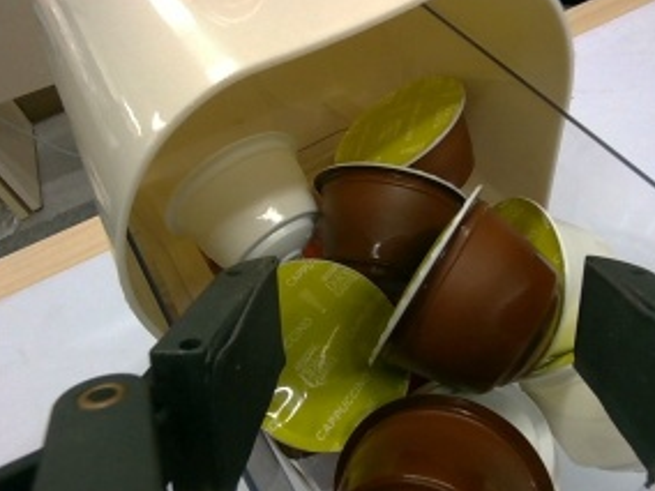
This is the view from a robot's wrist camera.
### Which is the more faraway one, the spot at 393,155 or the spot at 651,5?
the spot at 651,5

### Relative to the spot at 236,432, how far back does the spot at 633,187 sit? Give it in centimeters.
24.8 cm

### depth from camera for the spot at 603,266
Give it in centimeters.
8.7 cm

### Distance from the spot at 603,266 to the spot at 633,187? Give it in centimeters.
29.2 cm

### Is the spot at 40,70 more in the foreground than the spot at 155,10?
no

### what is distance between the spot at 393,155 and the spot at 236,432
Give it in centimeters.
11.3 cm

